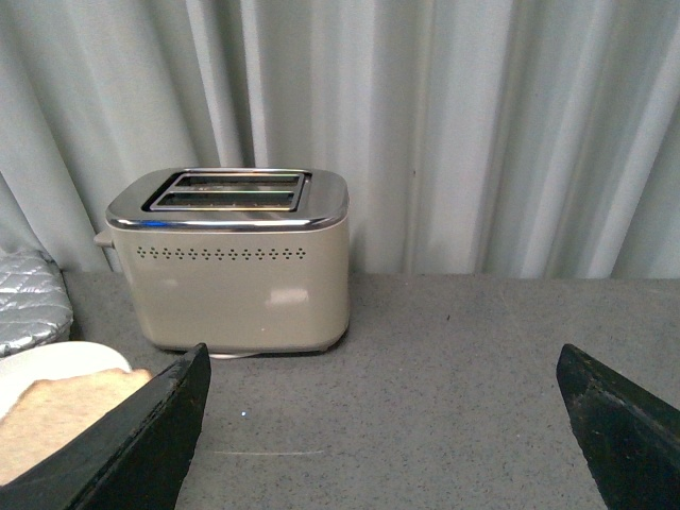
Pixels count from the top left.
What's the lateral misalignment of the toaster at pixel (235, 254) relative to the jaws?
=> 4.5 inches left
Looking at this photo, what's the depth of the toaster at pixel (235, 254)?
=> 16.6 inches
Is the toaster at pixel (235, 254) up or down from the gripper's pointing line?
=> down
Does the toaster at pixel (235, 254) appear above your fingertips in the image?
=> yes
